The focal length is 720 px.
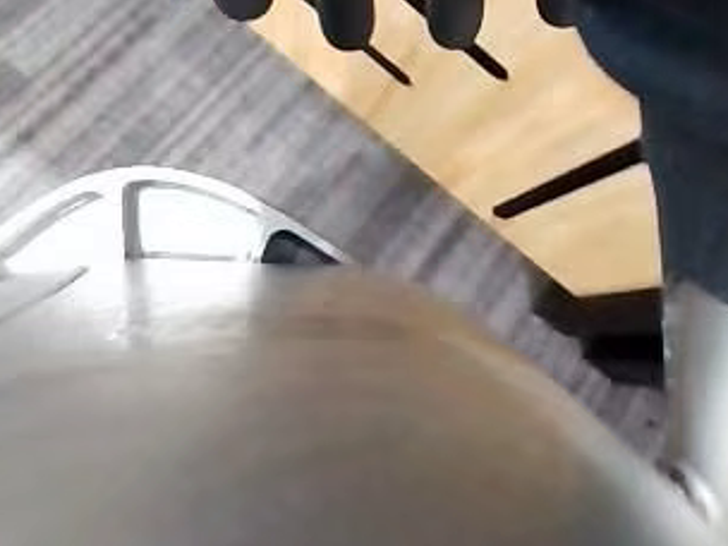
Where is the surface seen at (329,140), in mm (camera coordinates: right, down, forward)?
(-36, -140, 748)

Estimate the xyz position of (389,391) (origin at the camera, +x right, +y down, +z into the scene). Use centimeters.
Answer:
(0.5, 2.2, 13.7)

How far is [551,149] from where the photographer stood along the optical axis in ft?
1.770

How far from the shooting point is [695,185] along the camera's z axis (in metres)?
0.077

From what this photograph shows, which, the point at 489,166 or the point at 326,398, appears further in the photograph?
the point at 489,166

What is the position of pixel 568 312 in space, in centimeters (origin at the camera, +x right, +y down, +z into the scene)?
(22.3, 4.2, 77.6)

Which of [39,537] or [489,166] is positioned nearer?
[39,537]

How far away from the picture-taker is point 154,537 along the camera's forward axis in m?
0.100

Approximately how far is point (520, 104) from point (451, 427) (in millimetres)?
428

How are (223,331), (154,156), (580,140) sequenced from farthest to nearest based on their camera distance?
(154,156)
(580,140)
(223,331)

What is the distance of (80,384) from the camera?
147 mm

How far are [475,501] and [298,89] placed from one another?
27.01 inches

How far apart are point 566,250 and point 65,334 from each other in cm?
54.6

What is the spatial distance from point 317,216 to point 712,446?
64.4 cm

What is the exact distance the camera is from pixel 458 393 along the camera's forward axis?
0.138m

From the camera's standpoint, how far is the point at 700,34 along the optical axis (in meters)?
0.064

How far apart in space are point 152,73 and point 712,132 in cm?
71.0

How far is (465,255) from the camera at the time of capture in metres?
0.769

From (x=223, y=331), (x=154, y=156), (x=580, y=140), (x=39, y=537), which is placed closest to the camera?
(x=39, y=537)

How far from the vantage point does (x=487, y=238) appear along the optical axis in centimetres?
78.0

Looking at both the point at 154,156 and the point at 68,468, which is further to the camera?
the point at 154,156

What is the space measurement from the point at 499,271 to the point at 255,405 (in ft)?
2.187

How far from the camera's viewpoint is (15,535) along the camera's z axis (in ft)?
0.344
